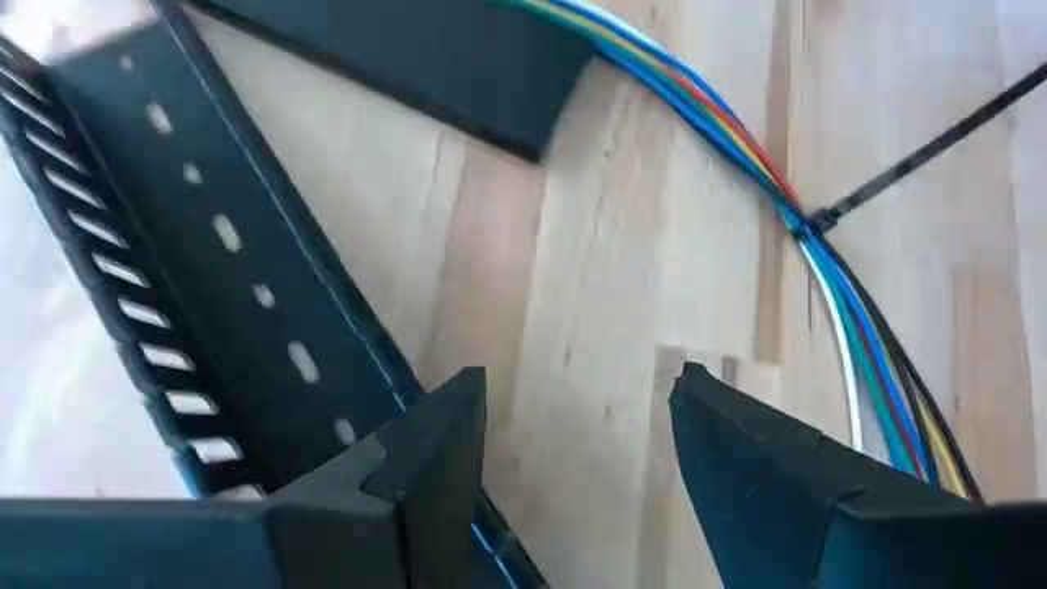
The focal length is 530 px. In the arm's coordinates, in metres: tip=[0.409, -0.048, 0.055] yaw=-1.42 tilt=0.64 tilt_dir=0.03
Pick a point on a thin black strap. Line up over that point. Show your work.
Thin black strap: pixel (934, 148)
Spot straight below the gripper: (543, 414)
Gap right in the picture ≈ 0.154 m
Gap up in the picture ≈ 0.102 m
Picture right, in the arm's axes = (cos(yaw), sin(yaw)) = (cos(-1.42), sin(-1.42)) = (0.150, -0.989)
Picture up, in the arm's axes = (-sin(yaw), cos(yaw)) = (0.989, 0.150)
Move = gap right · picture right + gap up · picture up = 0.154 · (0.150, -0.989) + 0.102 · (0.989, 0.150) = (0.124, -0.137) m
Goal = tip + move = (0.409, -0.048) + (0.124, -0.137) = (0.533, -0.185) m
Distance to move = √(0.124² + (-0.137)²) = 0.185 m
Lined up already (within 0.02 m)? 0.185 ≥ 0.02, so no
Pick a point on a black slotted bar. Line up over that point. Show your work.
Black slotted bar: pixel (166, 246)
Spot straight below the gripper: (543, 414)
Gap right in the picture ≈ -0.122 m
Gap up in the picture ≈ 0.051 m
Picture right, in the arm's axes = (cos(yaw), sin(yaw)) = (cos(-1.42), sin(-1.42)) = (0.150, -0.989)
Picture up, in the arm's axes = (-sin(yaw), cos(yaw)) = (0.989, 0.150)
Move = gap right · picture right + gap up · picture up = -0.122 · (0.150, -0.989) + 0.051 · (0.989, 0.150) = (0.032, 0.128) m
Goal = tip + move = (0.409, -0.048) + (0.032, 0.128) = (0.441, 0.080) m
Distance to move = √(0.032² + 0.128²) = 0.132 m
Lined up already (within 0.02 m)? 0.132 ≥ 0.02, so no
